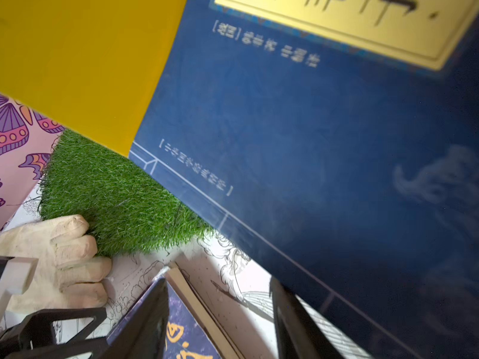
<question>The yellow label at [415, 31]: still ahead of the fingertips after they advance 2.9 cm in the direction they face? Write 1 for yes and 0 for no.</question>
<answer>0</answer>
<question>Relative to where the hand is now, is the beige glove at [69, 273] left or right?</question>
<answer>left</answer>
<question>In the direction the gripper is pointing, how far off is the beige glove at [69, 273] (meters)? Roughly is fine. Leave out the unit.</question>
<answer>0.16</answer>
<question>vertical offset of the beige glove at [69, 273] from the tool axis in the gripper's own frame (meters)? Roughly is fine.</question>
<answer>0.18 down</answer>
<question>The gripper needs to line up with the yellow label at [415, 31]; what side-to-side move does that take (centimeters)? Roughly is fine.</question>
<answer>6 right</answer>
